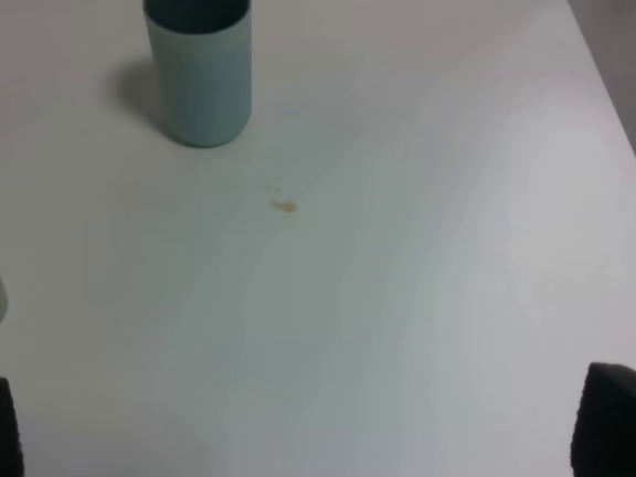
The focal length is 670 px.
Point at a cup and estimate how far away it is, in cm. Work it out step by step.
Position in the image: (200, 38)
Edges: (158, 73), (251, 73)
Size in pixels = 251 - 158 = 93 px
True size ≈ 6.2 cm
Depth = focal length × true size / size in pixels = 670 × 6.2 / 93 = 44.7 cm
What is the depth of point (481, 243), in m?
0.45
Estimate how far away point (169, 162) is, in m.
0.48
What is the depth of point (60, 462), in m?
0.35
